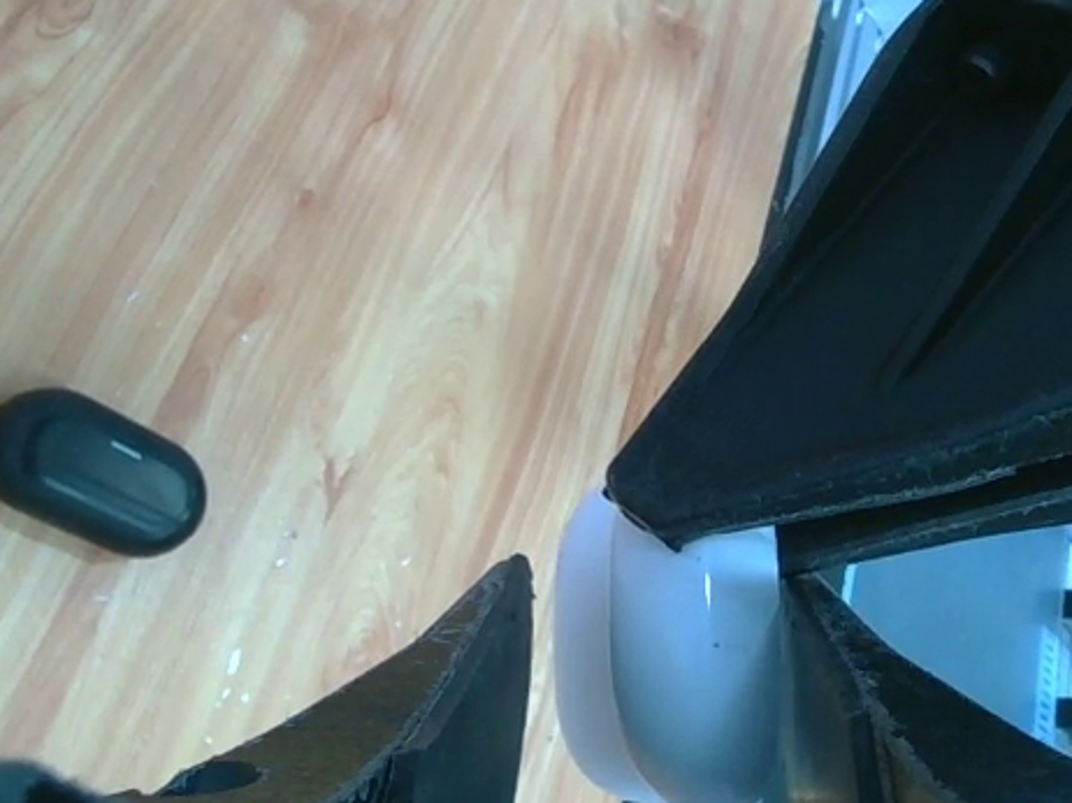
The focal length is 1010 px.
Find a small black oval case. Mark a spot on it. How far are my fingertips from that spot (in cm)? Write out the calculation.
Where the fingertips would meet: at (653, 582), depth ≈ 14.9 cm
Small black oval case: at (75, 465), depth ≈ 29.5 cm
Ahead = object depth - fingertip depth = 29.5 - 14.9 = 14.6 cm
Right of the fingertips ≈ -17.2 cm
Down from the fingertips ≈ -1.7 cm
Straight-line distance = √(ahead² + right² + down²) = √(14.6² + (-17.2)² + (-1.7)²) = 22.6 cm
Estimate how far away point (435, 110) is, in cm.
44.4
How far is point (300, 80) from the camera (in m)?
0.394
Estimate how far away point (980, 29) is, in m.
0.125
